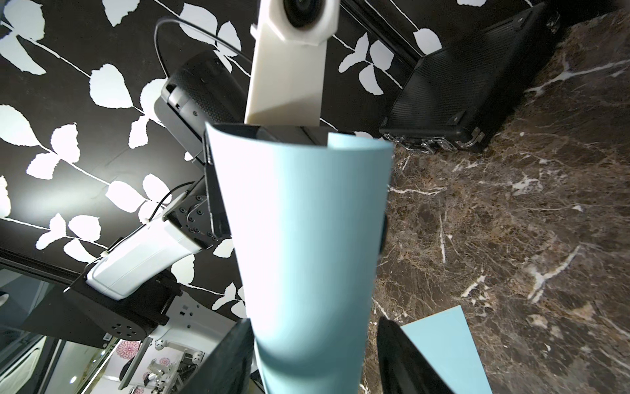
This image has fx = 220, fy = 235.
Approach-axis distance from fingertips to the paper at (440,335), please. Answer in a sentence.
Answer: Along the tool axis, the paper at (440,335) sits beyond the tool tip by 13.4 cm.
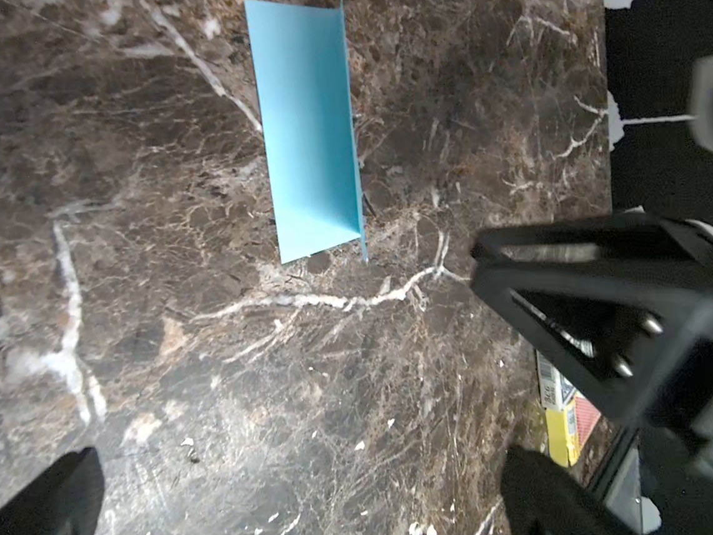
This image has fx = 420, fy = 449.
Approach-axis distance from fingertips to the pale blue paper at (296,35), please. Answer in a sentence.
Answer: Along the tool axis, the pale blue paper at (296,35) sits beyond the tool tip by 17.1 cm.
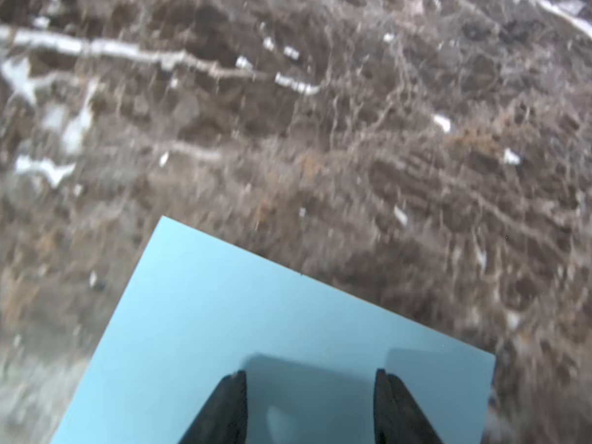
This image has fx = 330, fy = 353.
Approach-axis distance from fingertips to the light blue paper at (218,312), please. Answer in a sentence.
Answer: Along the tool axis, the light blue paper at (218,312) sits beyond the tool tip by 1.6 cm.
